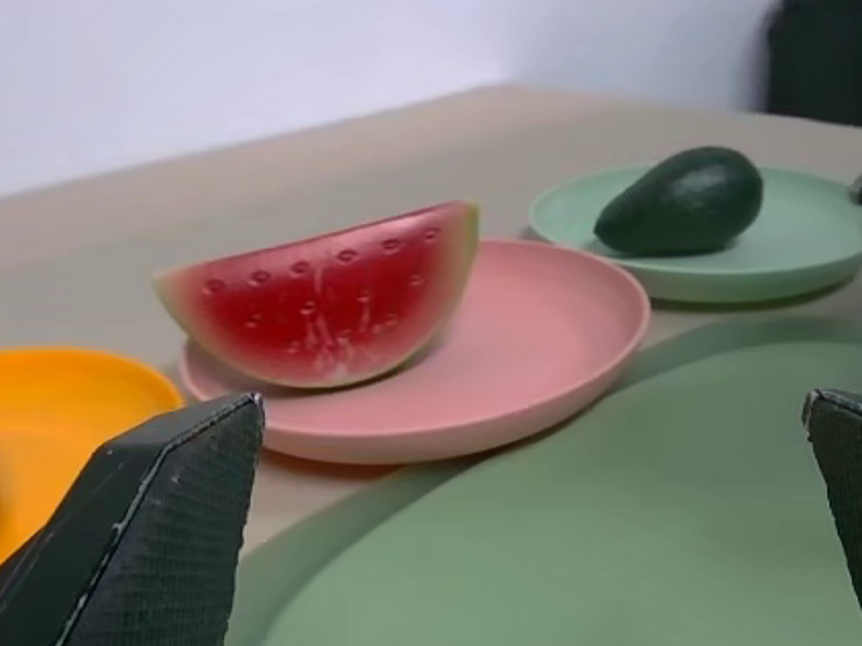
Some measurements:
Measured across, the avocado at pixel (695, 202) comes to 5.2 centimeters.
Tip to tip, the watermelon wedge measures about 11.1 centimeters.
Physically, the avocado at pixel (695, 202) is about 7.6 centimeters in length.
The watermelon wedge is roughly 6.0 centimeters across.
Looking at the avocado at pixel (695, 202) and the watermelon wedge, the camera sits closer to the watermelon wedge.
